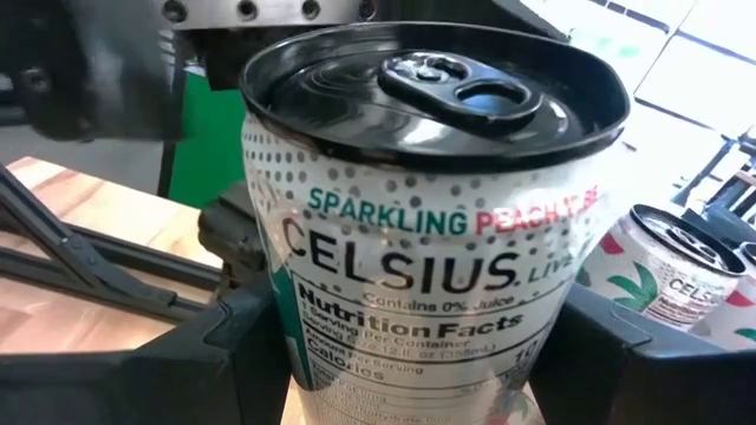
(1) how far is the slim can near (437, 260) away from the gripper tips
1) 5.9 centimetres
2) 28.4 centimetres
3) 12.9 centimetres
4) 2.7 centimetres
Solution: 1
